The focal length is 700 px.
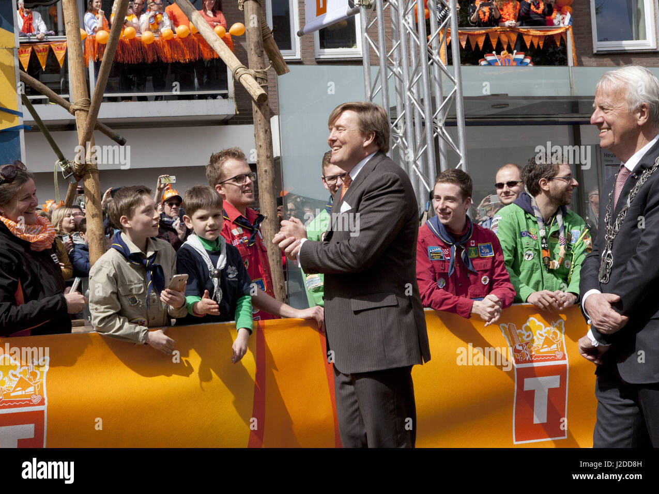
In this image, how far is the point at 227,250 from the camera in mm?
4100

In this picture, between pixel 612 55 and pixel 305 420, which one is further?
pixel 612 55

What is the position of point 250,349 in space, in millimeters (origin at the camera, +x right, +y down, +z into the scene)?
(-458, 597, 4099)

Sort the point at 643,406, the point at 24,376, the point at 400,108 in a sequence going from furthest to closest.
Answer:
1. the point at 400,108
2. the point at 24,376
3. the point at 643,406

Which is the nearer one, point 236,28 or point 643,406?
point 643,406

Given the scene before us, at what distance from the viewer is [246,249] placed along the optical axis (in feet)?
15.3

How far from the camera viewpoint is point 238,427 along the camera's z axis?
4.03 meters

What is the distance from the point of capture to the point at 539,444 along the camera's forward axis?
14.7ft

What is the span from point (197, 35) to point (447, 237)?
11807 mm

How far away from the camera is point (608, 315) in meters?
2.89

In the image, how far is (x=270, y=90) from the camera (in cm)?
1458

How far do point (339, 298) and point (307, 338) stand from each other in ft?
3.52

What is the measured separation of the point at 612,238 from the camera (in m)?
3.04

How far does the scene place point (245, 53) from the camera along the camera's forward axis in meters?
16.0

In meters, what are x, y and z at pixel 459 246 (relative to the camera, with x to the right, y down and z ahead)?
(0.82, 0.00, 4.47)

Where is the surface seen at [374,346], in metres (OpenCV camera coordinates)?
(0.20, 0.44, 3.08)

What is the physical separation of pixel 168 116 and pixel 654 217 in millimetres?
13517

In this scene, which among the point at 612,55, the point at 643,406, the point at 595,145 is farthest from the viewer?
the point at 612,55

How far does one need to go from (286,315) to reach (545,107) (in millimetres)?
9708

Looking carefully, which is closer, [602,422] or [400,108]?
[602,422]

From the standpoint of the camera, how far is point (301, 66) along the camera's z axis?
10.1 metres

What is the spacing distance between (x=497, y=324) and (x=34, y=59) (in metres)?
13.2

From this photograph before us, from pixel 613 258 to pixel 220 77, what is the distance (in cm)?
1352
